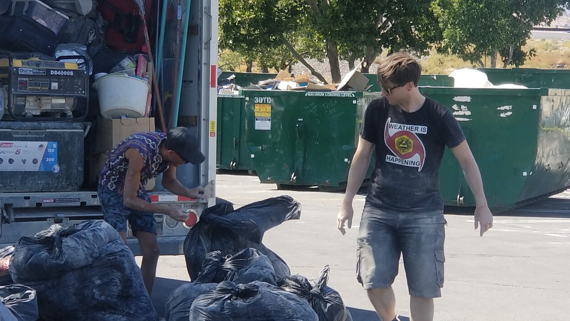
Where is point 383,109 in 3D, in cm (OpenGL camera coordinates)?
(54, 28, -473)

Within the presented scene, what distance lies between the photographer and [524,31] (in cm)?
1921

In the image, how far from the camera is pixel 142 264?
574cm

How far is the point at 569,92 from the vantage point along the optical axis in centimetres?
1269

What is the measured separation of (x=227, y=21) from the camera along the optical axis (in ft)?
69.1

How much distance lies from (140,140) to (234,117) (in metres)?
11.0

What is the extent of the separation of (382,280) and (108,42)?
3486mm

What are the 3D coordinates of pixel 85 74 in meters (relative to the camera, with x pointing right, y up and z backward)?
(-1.41, 0.61, -6.18)

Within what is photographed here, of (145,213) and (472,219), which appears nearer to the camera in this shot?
(145,213)

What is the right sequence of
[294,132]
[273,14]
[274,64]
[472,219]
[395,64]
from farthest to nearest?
[274,64] > [273,14] > [294,132] > [472,219] > [395,64]

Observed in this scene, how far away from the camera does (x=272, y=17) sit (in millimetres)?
21415

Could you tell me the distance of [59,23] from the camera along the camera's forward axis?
667cm

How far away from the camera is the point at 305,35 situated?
26.6 metres

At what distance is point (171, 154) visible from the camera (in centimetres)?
531

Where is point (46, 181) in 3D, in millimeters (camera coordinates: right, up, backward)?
(-1573, -140, -5779)

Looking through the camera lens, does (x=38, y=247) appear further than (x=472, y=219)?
No

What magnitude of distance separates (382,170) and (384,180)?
0.07 meters

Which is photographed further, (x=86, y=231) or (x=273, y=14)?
(x=273, y=14)

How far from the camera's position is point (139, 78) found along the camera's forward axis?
248 inches

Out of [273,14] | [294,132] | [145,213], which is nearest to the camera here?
[145,213]

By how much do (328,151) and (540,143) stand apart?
3.73 m

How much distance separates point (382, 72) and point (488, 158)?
7983 mm

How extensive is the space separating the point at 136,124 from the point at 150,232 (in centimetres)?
96
